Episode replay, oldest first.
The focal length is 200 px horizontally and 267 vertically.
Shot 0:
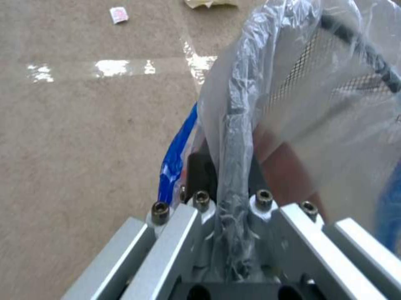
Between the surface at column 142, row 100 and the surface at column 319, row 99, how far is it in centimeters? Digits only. 45.6
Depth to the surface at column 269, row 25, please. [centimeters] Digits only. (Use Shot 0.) 11.2
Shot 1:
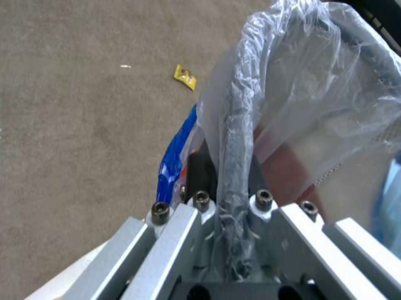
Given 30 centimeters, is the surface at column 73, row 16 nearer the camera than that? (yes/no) No
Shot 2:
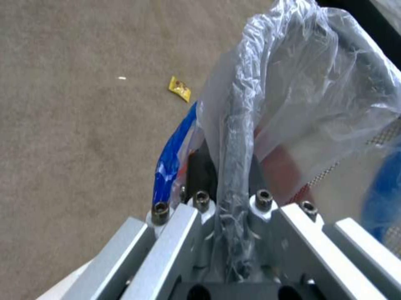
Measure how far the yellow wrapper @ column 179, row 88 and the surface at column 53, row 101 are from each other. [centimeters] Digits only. 38.1
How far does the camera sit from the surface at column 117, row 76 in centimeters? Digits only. 64.5
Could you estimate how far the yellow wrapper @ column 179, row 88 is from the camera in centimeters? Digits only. 73.7
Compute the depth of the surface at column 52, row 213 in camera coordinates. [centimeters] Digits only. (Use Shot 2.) 41.8
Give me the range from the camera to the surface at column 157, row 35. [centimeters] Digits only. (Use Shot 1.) 77.1
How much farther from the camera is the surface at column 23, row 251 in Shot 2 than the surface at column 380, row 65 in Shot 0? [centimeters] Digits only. 22.6
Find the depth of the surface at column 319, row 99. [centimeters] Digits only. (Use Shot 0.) 16.6
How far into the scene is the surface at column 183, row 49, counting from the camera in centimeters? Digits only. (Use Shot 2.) 86.2
